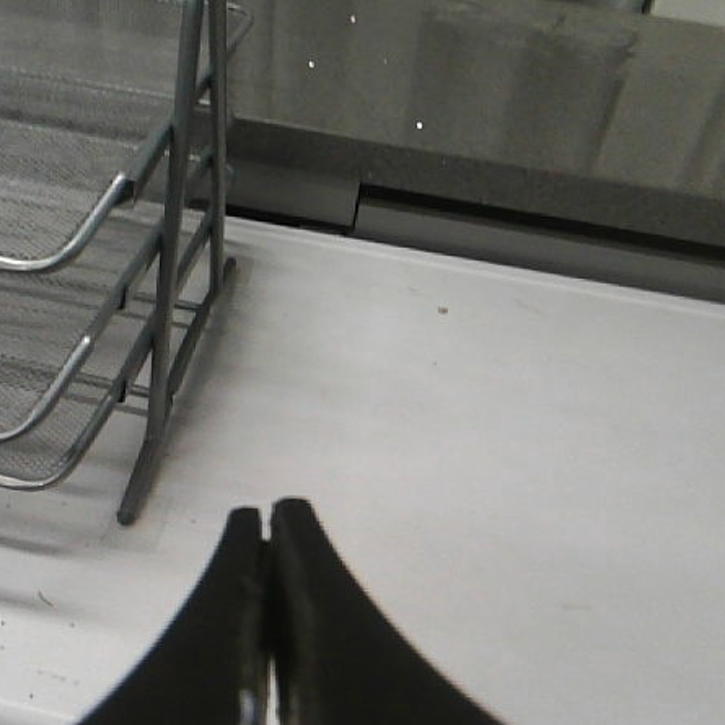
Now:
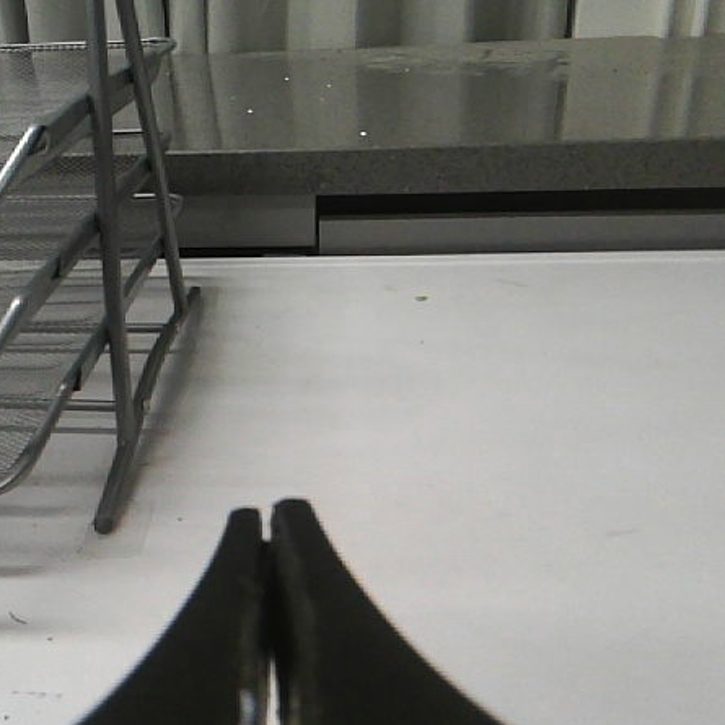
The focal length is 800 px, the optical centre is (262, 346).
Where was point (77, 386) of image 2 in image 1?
[122, 397]
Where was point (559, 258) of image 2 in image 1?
[581, 284]
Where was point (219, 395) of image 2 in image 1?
[240, 388]
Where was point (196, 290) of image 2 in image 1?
[232, 262]
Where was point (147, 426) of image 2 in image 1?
[173, 413]
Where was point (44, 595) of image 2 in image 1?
[70, 579]
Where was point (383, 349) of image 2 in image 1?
[398, 363]
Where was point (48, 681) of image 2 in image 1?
[68, 666]
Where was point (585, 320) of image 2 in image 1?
[590, 364]
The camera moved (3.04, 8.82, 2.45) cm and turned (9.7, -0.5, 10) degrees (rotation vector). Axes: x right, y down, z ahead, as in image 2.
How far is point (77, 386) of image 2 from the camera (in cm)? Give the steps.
In image 1: (122, 397)
Lens distortion: small
Corrected for the turn = (122, 397) rotated by (-9.7, 0.5, -10) degrees = (149, 559)
Disparity in y = 559 - 386 = 173 px
Pixels from centre = 559 - 346 = 213 px
Depth = (focal length * move down - pixels from centre * move ahead) / disparity = (800 * 8.82 - 213 * 2.45) / 173 = (7056 - 521.85) / 173 = 6534.15 / 173 = 37.8 cm
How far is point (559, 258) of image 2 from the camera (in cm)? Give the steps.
In image 1: (581, 284)
Lens distortion: small
Corrected for the turn = (581, 284) rotated by (-9.7, 0.5, -10) degrees = (584, 364)
Disparity in y = 364 - 258 = 106 px
Pixels from centre = 364 - 346 = 18 px
Depth = (focal length * move down - pixels from centre * move ahead) / disparity = (800 * 8.82 - 18 * 2.45) / 106 = (7056 - 44.1) / 106 = 7011.9 / 106 = 66.1 cm
